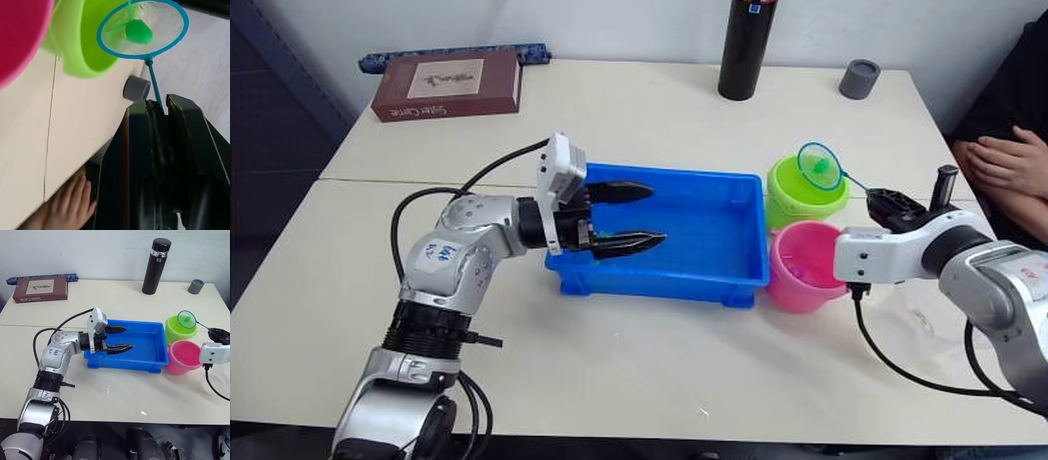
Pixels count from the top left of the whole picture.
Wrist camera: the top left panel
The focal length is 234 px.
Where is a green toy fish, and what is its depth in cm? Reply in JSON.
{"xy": [138, 31], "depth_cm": 19.1}
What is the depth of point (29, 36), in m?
0.140
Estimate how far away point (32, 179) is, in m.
0.362
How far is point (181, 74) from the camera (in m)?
0.688
